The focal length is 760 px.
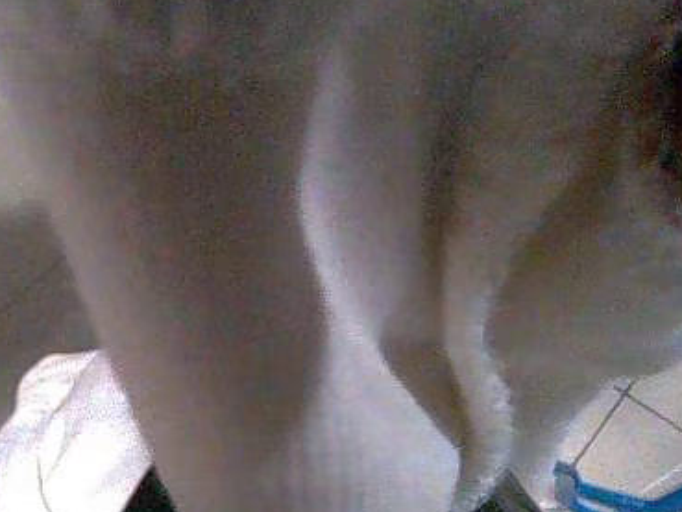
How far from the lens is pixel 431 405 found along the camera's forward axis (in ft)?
0.19

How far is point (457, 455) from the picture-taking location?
0.195 feet

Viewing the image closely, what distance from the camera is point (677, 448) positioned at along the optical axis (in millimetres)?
739

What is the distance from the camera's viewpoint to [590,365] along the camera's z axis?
6.4cm

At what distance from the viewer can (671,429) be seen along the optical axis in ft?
2.46
